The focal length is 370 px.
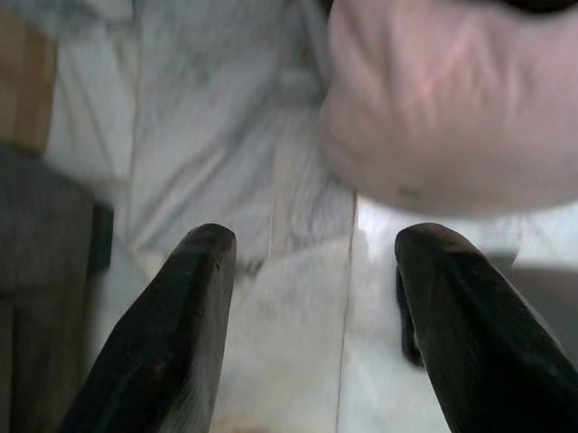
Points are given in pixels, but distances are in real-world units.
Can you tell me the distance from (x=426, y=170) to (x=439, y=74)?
110mm

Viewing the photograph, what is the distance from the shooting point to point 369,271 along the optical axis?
0.60 m

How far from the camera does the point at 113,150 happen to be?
71.8 centimetres

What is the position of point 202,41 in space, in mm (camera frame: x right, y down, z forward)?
(-167, -327, 690)

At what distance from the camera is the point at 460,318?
0.214ft

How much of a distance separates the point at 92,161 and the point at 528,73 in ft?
2.40

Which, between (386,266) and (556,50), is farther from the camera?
(386,266)

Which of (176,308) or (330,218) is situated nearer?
(176,308)

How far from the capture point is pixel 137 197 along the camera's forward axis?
69.6cm

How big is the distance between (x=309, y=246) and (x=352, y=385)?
23.8 centimetres

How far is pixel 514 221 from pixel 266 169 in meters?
0.41

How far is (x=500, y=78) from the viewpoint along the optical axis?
311 mm

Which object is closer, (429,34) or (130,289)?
(429,34)

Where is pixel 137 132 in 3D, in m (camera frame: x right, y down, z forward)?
(-0.298, -0.158, 0.707)

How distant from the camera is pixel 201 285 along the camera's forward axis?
0.222 feet

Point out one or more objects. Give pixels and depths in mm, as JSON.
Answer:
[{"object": "pink pillow", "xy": [451, 98], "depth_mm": 324}]

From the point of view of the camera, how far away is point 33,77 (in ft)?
2.40

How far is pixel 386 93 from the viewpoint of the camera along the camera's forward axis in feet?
1.11
